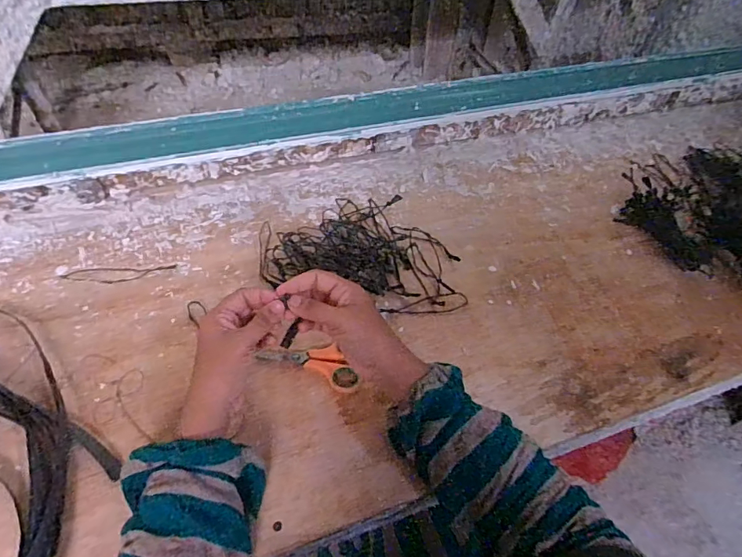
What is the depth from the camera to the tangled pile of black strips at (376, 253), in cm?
59.4
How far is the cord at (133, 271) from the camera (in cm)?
54.8
